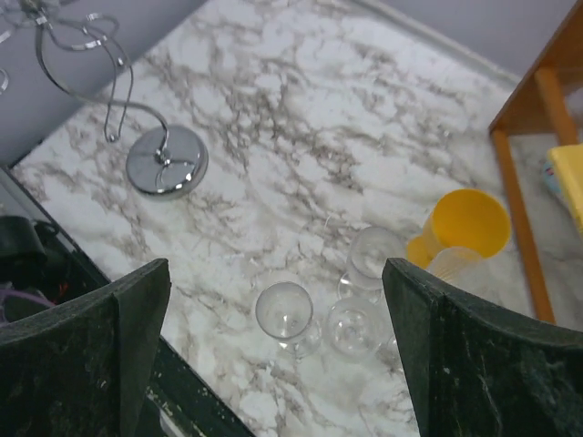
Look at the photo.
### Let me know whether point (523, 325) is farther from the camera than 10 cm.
Nope.

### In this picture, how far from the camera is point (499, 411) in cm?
7.1 cm.

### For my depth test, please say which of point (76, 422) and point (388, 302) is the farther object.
Point (388, 302).

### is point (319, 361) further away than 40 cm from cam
Yep.

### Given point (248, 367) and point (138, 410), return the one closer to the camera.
Point (138, 410).

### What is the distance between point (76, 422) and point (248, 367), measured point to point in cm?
46.1 cm.

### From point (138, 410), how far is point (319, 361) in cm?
42.3 cm.

